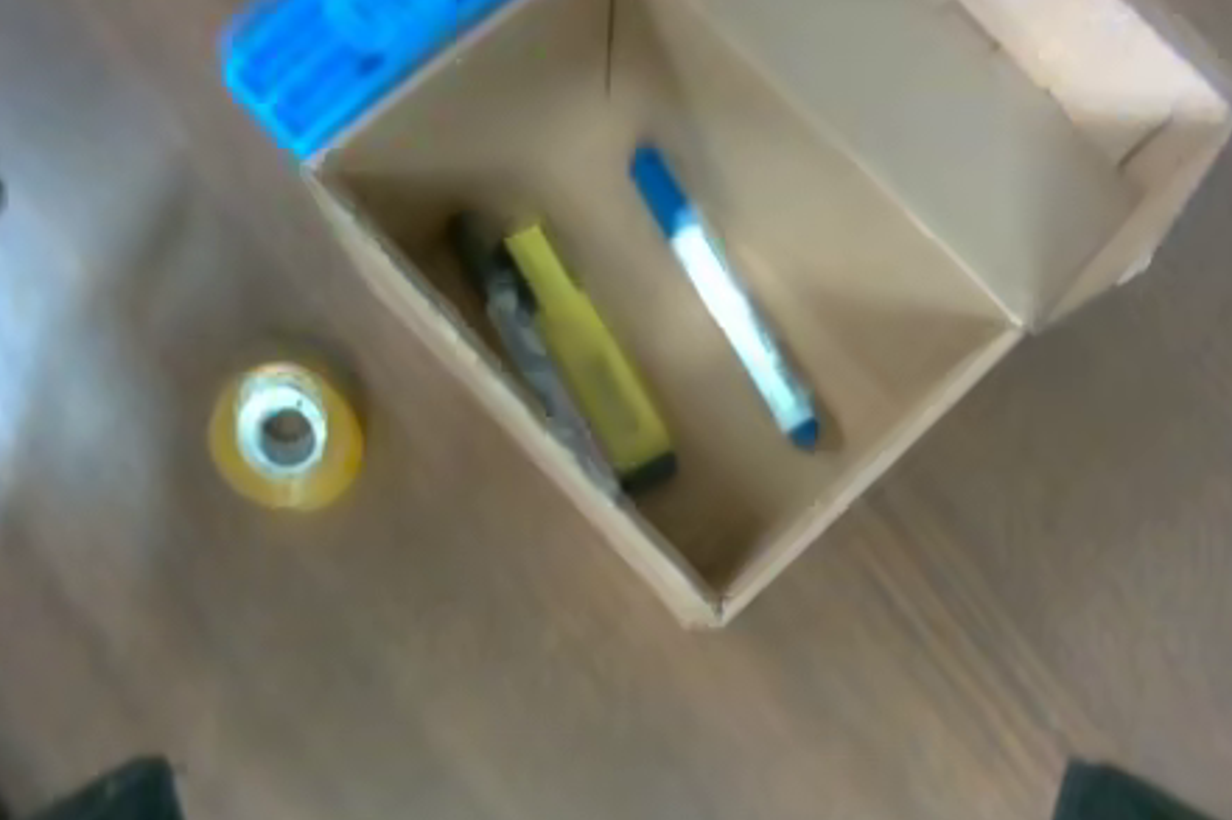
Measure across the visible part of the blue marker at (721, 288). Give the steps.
Actual size ~ 14.5 cm
Endpoints: (637, 150), (814, 442)
Size in the image = sqrt((814 - 637)**2 + (442 - 150)**2) = 341 px
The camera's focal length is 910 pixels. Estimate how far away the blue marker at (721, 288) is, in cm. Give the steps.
Depth = focal length * actual size / size in the image = 910 * 14.5 / 341 = 38.7 cm
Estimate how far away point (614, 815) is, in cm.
35.1
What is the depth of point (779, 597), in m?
0.367
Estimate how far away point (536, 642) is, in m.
0.360
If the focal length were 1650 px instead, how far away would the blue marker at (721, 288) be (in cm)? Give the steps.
Depth = focal length * actual size / size in the image = 1650 * 14.5 / 341 = 70.2 cm
